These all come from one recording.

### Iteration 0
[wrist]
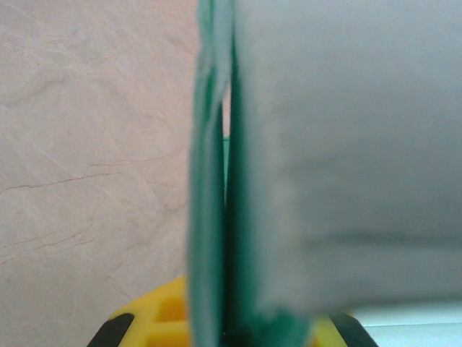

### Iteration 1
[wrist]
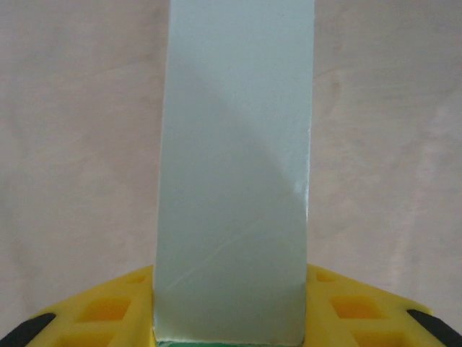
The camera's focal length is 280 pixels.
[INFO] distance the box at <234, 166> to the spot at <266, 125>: 0.6 inches
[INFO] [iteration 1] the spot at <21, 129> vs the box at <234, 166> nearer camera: the box at <234, 166>
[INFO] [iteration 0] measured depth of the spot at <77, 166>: 6.6 inches
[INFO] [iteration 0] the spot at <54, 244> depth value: 5.8 inches
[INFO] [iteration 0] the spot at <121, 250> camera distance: 6.8 inches
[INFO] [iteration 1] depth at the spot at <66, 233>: 7.6 inches
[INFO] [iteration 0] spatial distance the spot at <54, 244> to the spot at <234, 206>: 4.8 inches
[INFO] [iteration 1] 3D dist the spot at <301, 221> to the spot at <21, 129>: 8.4 inches
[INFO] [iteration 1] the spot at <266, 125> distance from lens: 3.1 inches
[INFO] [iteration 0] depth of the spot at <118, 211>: 7.1 inches
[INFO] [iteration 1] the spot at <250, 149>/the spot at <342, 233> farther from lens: the spot at <342, 233>
